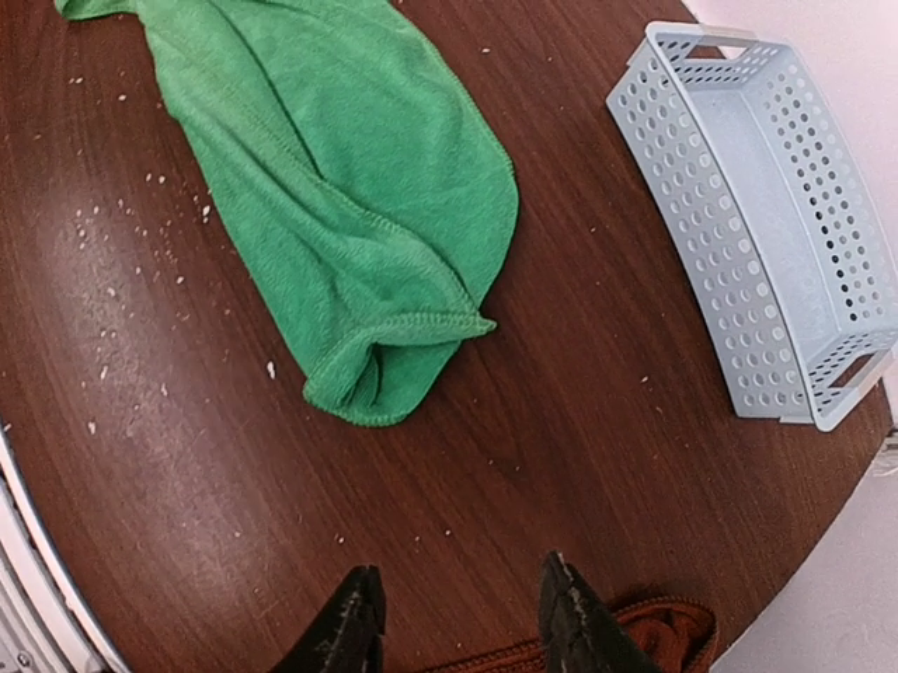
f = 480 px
Q1. How far is the green towel located at 357,171 laterally from where the fingertips are? Roughly is fine. Don't use digits.
A1. left: six centimetres

Q2. What is the depth gap between the gripper fingertips and the green towel located at 357,171, along the approach direction only? Roughly is fine. Don't use digits.
A2. twenty-three centimetres

